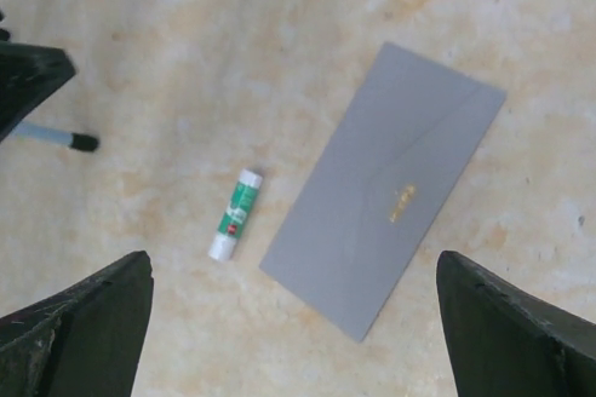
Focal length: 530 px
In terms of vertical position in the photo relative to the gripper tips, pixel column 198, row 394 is further down.
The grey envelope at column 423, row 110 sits 29.6 centimetres from the gripper's fingertips.
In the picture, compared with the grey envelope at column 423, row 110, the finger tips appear lower.
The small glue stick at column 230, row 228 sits 31.3 centimetres from the gripper's fingertips.
